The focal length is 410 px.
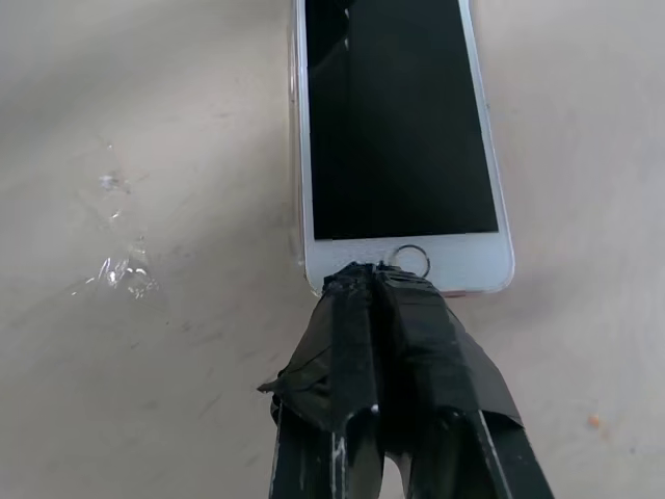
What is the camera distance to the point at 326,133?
115mm

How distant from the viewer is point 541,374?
0.368ft

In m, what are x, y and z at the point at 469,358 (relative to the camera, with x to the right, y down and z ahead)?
(0.022, 0.017, 0.063)

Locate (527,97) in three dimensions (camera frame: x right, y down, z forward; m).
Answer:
(0.065, -0.049, 0.132)

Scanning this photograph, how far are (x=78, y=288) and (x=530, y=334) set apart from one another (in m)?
0.131

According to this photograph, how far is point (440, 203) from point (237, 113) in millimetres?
70

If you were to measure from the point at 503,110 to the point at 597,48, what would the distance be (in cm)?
4.3

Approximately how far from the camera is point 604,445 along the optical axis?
109mm

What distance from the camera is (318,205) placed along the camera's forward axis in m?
0.110

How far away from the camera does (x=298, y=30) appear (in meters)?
0.126

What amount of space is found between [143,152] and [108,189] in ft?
0.052

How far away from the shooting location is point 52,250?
12.2 centimetres

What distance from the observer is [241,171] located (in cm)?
12.7

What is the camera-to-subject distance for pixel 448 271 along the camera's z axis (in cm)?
10.8

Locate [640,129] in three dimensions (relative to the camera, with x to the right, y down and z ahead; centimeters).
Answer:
(10.1, -3.9, 13.1)

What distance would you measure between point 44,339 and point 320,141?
0.318 ft

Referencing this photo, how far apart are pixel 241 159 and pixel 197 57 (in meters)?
0.039

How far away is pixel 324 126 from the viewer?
0.116m
